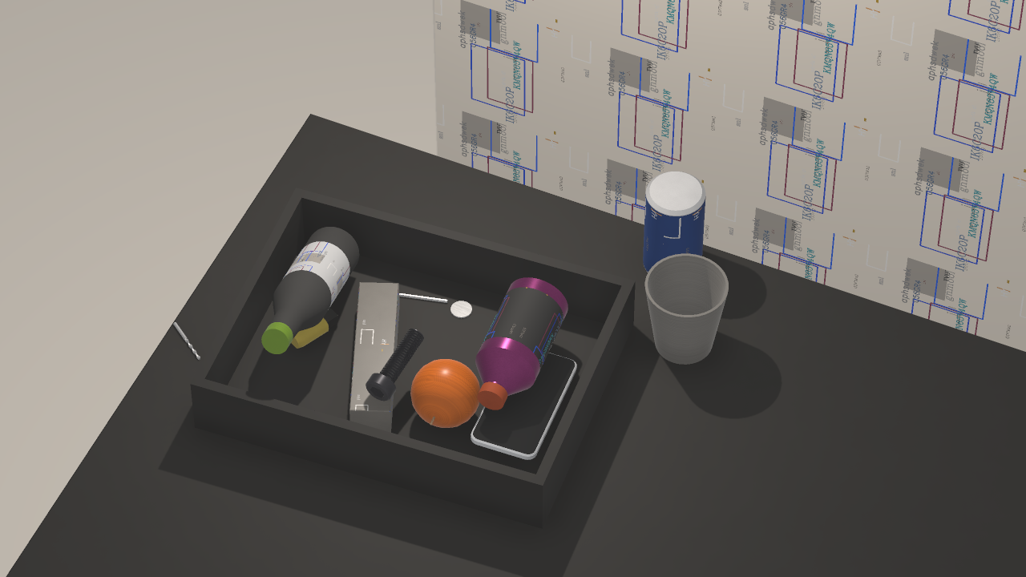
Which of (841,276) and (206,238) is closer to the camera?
(841,276)

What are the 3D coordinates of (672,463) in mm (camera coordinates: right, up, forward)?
(172, -188, 4153)

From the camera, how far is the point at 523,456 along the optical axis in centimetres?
412.4

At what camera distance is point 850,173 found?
15.487 ft

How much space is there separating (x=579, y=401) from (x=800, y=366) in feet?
0.915

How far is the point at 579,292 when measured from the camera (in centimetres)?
425.1

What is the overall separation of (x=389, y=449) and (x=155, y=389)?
0.971 feet

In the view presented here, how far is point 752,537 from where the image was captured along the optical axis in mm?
4089

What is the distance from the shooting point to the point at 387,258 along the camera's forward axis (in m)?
4.326

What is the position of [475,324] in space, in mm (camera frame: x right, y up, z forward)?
(-41, -39, 4275)

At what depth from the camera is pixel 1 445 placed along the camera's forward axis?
4.954m

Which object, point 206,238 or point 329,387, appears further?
point 206,238

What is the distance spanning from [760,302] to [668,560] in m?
0.373

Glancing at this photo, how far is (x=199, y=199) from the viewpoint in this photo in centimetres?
522.9

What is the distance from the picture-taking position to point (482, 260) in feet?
14.009

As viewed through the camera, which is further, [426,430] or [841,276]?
[841,276]

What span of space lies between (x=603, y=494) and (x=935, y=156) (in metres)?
0.756
